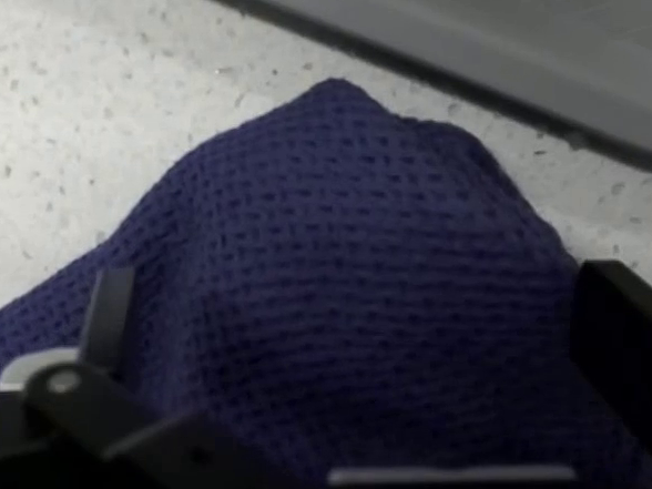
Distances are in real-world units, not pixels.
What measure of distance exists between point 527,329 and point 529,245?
0.67 inches

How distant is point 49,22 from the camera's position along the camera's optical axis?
195mm

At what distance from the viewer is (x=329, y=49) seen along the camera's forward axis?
0.659 ft

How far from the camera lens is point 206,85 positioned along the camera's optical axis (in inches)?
7.98

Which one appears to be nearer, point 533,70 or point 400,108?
point 533,70

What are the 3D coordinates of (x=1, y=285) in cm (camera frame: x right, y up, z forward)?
(-9.2, -1.2, 22.0)

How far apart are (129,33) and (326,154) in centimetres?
6.4

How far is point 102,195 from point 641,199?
0.139 metres

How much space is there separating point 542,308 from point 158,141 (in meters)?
0.102

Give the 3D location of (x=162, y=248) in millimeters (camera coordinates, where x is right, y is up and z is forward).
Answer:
(-37, -1, 179)

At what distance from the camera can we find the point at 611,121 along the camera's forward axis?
19.2cm

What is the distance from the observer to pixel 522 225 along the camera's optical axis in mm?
173

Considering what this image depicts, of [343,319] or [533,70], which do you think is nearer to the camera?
[343,319]

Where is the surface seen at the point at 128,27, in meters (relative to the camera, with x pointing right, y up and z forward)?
(-0.050, 0.055, 0.196)

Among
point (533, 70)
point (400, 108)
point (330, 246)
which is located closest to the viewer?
point (330, 246)

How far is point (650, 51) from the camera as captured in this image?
202mm

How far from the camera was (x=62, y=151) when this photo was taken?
20.7 centimetres

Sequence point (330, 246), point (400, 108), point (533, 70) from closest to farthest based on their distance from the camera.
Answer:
point (330, 246) < point (533, 70) < point (400, 108)

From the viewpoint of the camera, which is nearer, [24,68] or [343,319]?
[343,319]

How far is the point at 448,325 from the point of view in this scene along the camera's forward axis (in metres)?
0.169

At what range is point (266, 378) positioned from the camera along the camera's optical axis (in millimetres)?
168

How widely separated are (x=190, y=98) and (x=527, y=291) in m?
0.094

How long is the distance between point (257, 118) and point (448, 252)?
0.054 metres
